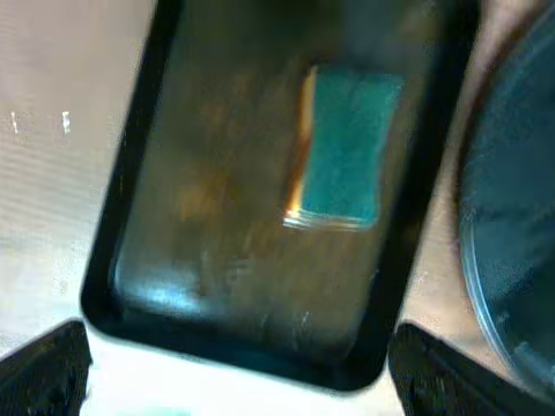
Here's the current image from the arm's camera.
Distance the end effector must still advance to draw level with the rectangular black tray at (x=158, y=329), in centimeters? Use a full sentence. Depth-wise, along the approach, the rectangular black tray at (x=158, y=329) lies in front of the fingers by 11.9 cm.
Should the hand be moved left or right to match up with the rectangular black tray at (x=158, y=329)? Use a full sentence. To grasp the rectangular black tray at (x=158, y=329), the jaws have to slide left.
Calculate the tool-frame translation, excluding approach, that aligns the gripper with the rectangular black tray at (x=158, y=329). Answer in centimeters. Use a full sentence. The sideways and vertical offset from the gripper's axis to the rectangular black tray at (x=158, y=329) is 5.4 cm left and 11.1 cm down.
